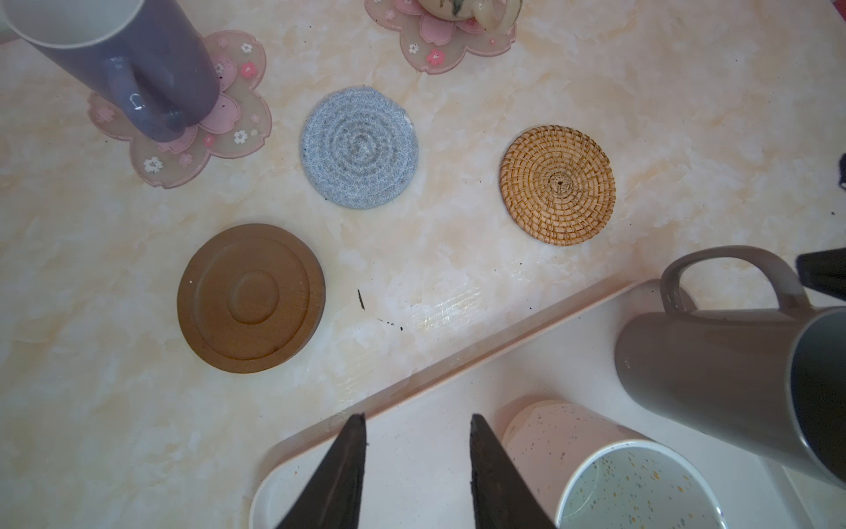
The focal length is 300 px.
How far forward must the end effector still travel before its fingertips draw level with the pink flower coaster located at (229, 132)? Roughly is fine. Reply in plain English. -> Ignoring sideways offset, the pink flower coaster located at (229, 132) is ahead of the fingertips along the gripper's pointing direction by 22 cm.
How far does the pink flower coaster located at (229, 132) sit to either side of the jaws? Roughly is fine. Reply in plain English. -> Laterally, the pink flower coaster located at (229, 132) lies away from the gripper tips by 16 cm to the left.
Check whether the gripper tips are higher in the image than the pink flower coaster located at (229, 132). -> No.
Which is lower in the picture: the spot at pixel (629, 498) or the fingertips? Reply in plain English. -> The spot at pixel (629, 498) is lower in the picture.
